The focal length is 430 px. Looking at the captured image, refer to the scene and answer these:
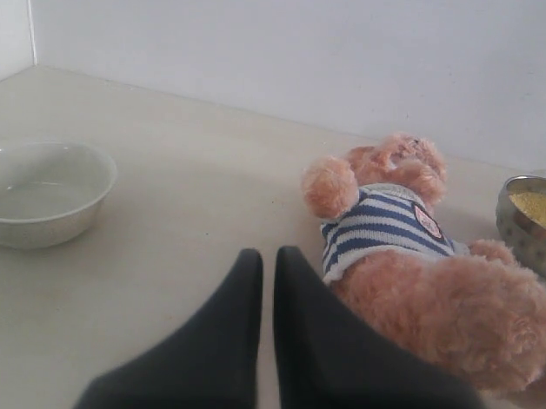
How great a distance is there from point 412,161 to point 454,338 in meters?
0.212

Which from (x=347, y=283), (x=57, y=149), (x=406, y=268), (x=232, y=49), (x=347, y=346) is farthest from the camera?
(x=232, y=49)

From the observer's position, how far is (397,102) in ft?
2.079

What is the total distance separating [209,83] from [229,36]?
82 mm

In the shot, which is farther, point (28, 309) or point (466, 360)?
point (28, 309)

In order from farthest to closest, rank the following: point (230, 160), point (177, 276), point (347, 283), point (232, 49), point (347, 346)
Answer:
point (232, 49) > point (230, 160) > point (177, 276) > point (347, 283) > point (347, 346)

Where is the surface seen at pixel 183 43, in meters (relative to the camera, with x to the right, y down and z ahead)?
(-0.134, -0.243, 0.637)

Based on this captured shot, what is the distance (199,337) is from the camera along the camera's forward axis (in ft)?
0.250

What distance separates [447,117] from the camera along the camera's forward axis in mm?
635

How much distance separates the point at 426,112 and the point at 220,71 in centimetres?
31.7

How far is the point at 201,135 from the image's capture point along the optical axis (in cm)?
59.1

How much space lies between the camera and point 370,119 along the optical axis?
2.148 feet

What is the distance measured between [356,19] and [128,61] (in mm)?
355

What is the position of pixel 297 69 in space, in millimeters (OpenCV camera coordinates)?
(37, -202, 629)

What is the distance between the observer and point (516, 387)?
0.215 m

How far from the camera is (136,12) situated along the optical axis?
0.623 meters

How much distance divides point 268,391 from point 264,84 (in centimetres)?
47.4

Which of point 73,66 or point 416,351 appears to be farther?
point 73,66

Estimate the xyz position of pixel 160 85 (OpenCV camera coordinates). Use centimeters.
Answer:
(-18.1, -19.2, 68.3)

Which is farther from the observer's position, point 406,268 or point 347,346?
point 406,268

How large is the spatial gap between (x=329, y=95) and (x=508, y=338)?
49.2 cm

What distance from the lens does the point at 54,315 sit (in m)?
0.315

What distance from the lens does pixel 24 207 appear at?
0.397 m
